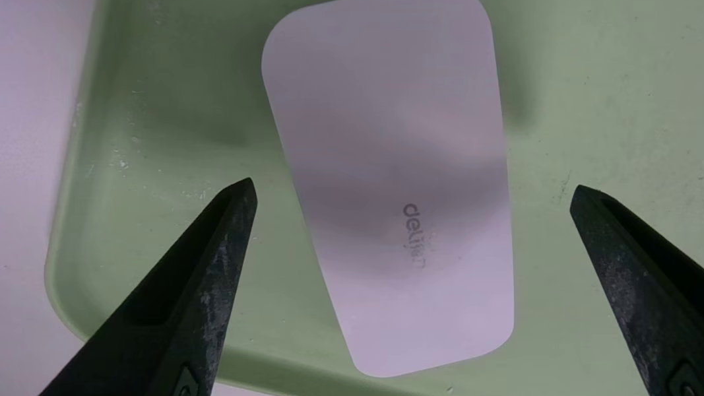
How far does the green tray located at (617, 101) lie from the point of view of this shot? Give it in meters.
about 0.147 m
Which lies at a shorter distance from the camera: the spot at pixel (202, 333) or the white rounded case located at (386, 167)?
the spot at pixel (202, 333)
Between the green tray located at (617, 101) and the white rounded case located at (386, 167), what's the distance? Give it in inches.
about 3.7 in
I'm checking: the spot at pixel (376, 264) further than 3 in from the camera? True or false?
true
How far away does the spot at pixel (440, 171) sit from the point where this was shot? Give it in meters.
about 0.120 m
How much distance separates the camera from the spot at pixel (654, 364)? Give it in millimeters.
about 81 mm
